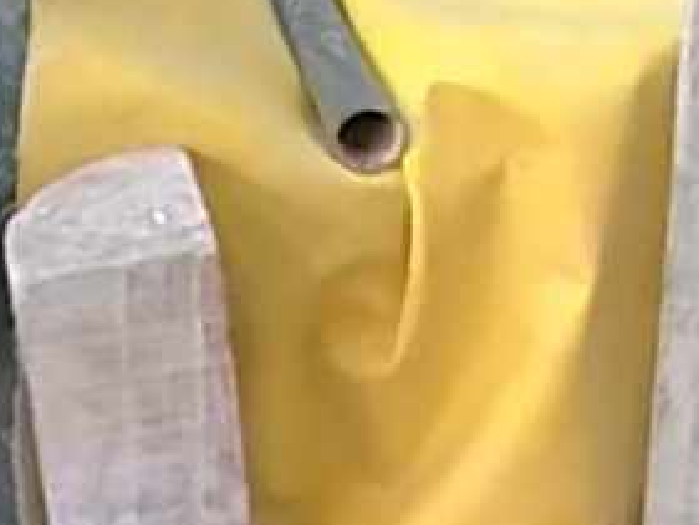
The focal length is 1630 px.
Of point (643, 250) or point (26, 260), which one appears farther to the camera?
point (643, 250)

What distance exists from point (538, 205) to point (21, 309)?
19.9 centimetres

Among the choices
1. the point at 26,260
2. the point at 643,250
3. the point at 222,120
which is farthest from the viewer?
the point at 643,250

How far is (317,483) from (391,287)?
104 mm

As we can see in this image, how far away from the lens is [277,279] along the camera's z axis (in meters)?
0.58

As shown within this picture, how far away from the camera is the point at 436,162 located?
1.900 feet

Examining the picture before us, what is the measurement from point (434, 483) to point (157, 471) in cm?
13.2

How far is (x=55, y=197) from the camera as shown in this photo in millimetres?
522

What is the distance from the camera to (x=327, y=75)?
1.999 feet

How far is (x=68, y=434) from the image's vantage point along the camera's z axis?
516mm

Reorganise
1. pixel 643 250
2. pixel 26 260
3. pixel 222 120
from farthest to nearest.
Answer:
pixel 643 250 → pixel 222 120 → pixel 26 260

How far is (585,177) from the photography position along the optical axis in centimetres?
58.0

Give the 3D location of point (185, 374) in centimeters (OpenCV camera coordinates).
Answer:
(-5.2, 3.5, 51.5)

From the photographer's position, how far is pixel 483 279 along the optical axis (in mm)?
608

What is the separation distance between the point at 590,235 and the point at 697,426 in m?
0.11

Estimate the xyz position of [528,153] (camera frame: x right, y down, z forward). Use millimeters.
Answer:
(64, -39, 587)

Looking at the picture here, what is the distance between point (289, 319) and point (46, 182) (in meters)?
0.11

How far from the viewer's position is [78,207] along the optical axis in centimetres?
51.4

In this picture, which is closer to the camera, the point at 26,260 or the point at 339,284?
the point at 26,260

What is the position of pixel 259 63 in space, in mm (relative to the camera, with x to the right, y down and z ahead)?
(-33, -73, 596)

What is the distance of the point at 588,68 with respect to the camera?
592mm

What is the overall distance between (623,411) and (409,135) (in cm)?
15.1

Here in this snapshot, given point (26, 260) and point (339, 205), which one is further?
point (339, 205)
